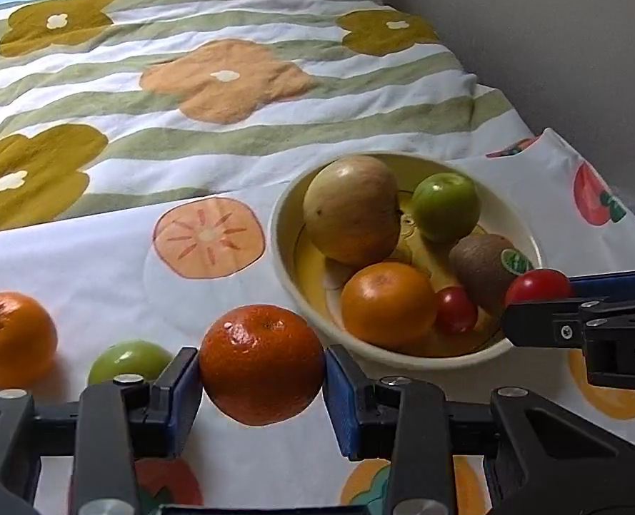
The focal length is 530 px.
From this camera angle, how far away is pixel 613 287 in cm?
20.7

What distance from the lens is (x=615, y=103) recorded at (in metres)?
0.858

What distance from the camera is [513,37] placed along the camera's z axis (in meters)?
1.048

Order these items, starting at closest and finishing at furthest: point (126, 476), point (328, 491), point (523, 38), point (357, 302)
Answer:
point (126, 476) < point (328, 491) < point (357, 302) < point (523, 38)

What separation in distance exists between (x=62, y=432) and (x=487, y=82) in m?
1.259

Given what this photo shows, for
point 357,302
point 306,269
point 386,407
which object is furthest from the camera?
point 306,269

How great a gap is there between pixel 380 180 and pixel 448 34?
3.576ft

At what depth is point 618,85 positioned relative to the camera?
0.837 m

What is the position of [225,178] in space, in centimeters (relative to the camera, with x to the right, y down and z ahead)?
(-12.4, -10.7, 71.1)

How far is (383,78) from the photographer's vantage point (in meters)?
0.926

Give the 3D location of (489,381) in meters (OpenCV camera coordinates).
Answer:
(0.114, 0.081, 0.332)

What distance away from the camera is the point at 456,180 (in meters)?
0.384

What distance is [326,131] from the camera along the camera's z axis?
31.99 inches

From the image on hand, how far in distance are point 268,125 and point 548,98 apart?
2.026 ft

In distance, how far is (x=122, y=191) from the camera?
2.138 ft

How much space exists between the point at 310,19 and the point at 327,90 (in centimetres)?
30.0

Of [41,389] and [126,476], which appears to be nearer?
[126,476]

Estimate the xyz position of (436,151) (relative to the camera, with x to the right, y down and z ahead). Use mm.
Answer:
(184, -160, 793)

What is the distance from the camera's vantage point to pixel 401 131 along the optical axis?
822mm

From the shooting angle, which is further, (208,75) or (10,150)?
(208,75)

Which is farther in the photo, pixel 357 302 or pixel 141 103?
pixel 141 103

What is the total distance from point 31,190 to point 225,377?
64.1 cm

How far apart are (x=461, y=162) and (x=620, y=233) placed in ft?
0.546
